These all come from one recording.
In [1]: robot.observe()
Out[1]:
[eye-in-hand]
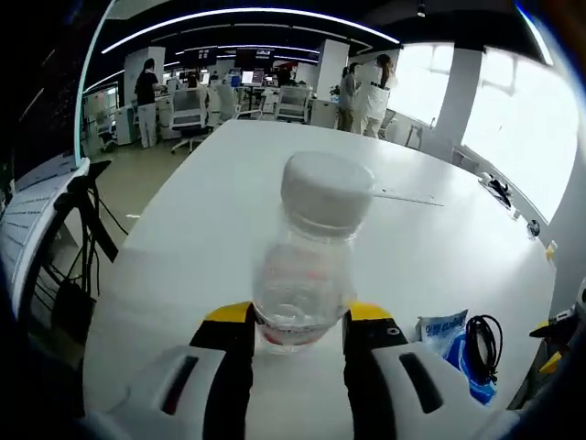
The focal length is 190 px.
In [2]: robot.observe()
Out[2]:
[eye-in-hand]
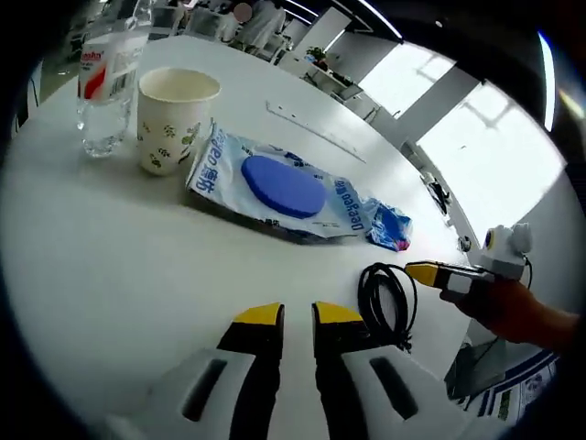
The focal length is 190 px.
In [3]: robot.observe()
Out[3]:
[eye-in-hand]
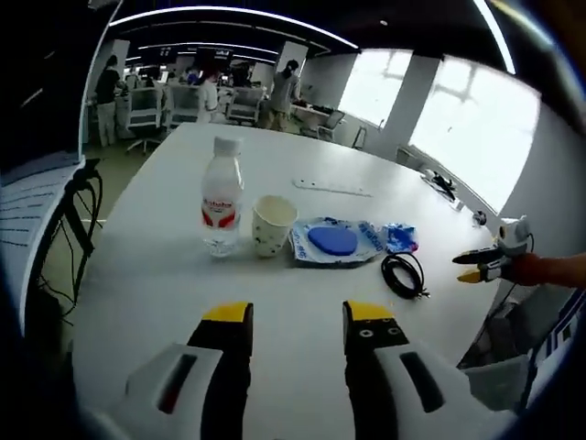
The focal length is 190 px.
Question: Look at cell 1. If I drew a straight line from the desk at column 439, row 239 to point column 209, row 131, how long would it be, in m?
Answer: 2.74 m

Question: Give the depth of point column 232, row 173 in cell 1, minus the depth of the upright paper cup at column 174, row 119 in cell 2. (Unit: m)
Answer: 0.30 m

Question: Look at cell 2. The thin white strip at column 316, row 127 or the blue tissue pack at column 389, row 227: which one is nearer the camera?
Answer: the blue tissue pack

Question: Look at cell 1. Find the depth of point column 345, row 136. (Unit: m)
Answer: 0.80 m

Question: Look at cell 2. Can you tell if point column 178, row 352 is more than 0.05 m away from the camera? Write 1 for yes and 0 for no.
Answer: 1

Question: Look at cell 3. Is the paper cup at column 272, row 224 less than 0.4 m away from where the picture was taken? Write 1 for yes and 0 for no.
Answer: 1

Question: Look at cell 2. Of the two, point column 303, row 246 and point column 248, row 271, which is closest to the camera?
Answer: point column 248, row 271

